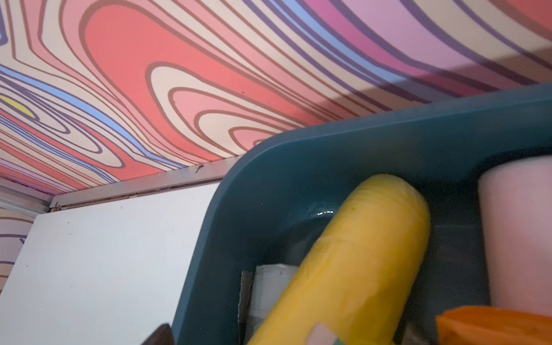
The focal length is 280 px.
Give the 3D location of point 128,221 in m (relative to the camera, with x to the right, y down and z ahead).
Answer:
(-0.174, 0.055, 0.344)

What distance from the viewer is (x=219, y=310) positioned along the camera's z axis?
171 millimetres

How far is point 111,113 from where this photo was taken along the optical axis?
0.959ft

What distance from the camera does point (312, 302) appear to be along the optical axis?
0.12 meters

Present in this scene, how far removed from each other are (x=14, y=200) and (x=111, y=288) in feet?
1.07

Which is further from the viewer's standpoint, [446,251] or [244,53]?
[244,53]

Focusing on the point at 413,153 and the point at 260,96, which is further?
the point at 260,96

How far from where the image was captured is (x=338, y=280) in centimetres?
12.2

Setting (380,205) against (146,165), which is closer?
(380,205)

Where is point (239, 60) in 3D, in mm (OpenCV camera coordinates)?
(-27, -77, 214)

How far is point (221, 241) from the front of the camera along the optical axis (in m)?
0.18

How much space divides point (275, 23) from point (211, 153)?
0.17 meters

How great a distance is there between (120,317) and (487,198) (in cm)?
31.8

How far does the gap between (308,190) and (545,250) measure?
0.12 meters

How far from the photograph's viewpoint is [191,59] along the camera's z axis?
0.22 m

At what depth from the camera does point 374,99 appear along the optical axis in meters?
0.22

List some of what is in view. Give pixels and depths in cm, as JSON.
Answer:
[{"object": "box", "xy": [378, 144], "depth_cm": 14.3}, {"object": "yellow roll", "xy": [362, 258], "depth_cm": 12.9}]

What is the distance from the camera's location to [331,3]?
168mm
